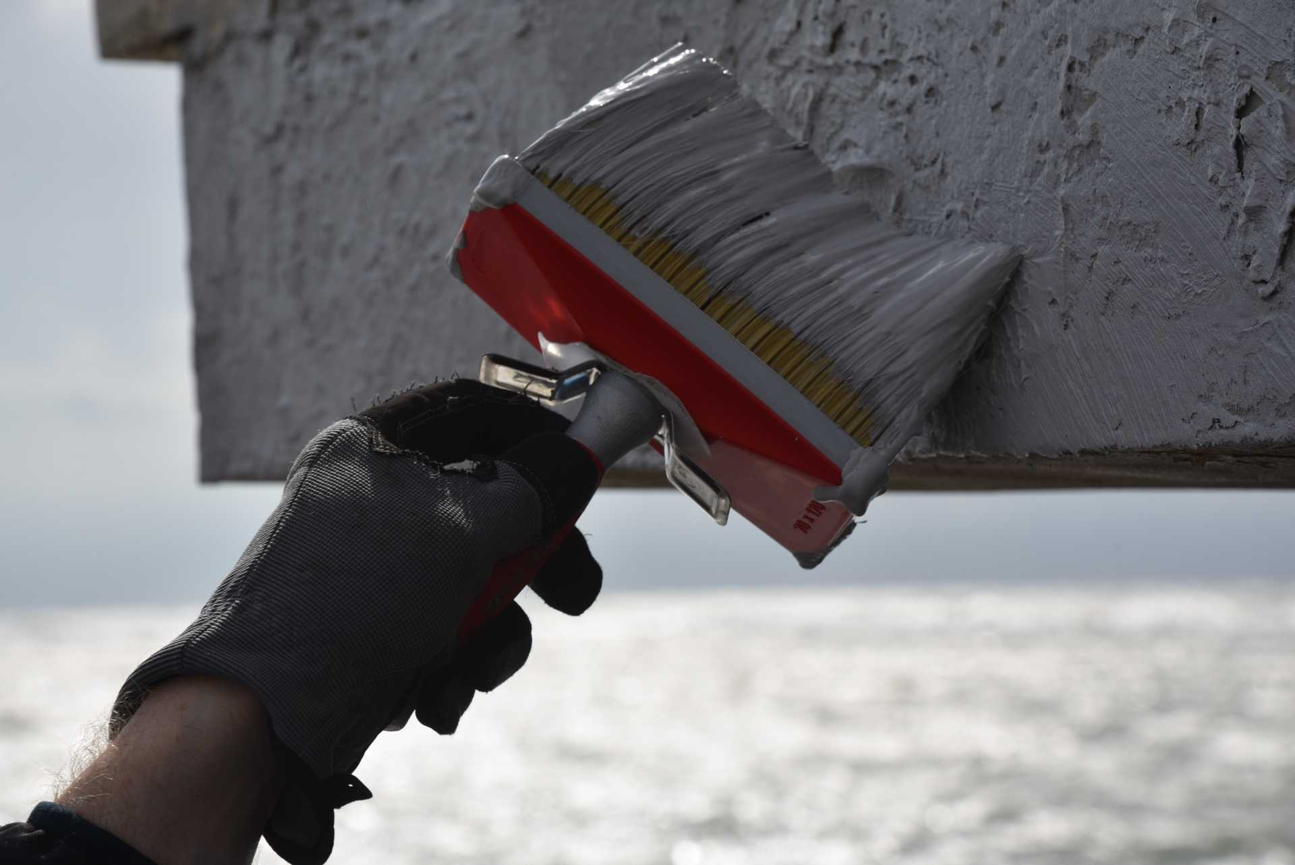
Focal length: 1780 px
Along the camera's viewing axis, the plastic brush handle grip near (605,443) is 21 inches out.
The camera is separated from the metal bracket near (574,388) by 22 inches.
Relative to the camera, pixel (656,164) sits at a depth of 22 inches.
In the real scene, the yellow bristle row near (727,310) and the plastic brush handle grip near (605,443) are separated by 2 inches, point to point.
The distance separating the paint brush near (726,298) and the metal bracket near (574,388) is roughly 2 inches.
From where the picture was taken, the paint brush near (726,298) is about 22 inches away.
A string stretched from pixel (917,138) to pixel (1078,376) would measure 4 inches.
